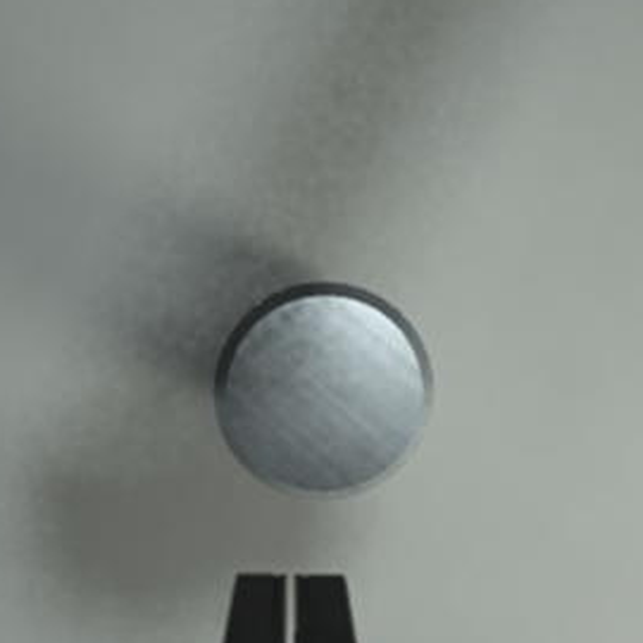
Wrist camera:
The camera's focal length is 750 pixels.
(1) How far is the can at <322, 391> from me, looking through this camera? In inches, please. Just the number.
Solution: 8.7
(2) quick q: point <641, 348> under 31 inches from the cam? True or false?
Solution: true
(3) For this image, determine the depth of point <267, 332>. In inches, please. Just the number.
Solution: 8.6
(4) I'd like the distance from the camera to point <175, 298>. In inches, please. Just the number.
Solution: 13.3
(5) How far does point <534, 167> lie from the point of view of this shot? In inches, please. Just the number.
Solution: 13.5
